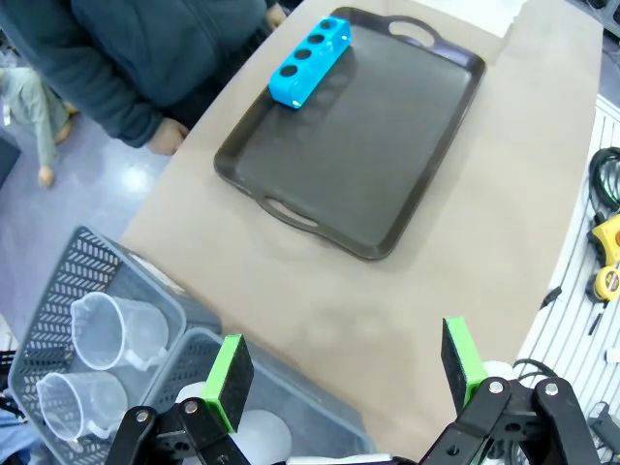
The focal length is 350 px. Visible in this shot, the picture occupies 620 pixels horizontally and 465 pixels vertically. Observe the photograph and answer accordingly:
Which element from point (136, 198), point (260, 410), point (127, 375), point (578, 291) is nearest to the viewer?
point (260, 410)

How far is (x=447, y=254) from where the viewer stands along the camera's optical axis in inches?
17.49

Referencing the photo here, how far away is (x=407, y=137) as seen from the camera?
0.49 m

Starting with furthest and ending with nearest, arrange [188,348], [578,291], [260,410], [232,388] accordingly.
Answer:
[578,291]
[260,410]
[188,348]
[232,388]

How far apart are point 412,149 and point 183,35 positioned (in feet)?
1.39

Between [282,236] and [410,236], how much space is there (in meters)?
0.17

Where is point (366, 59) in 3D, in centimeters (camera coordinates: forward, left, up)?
(53.0, -9.1, 29.8)

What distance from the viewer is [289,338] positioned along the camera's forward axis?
0.45 m

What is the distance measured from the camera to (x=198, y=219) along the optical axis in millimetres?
508

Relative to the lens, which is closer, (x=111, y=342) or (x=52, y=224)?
(x=111, y=342)

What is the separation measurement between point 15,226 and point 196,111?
2.03 metres

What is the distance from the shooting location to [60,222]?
65.75 inches

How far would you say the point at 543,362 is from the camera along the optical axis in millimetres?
502

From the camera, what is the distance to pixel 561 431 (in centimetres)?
6.4

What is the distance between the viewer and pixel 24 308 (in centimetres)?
158.6

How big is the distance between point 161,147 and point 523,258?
0.70 meters

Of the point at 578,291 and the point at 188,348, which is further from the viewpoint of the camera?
the point at 578,291

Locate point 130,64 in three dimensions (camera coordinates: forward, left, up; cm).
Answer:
(50.1, 31.6, 30.2)

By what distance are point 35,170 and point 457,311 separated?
2549 mm

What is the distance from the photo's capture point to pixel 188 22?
1.610 feet

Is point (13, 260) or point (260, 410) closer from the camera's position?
point (260, 410)

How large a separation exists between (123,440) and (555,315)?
0.67 meters

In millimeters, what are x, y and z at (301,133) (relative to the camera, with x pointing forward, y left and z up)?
(512, 16, 158)
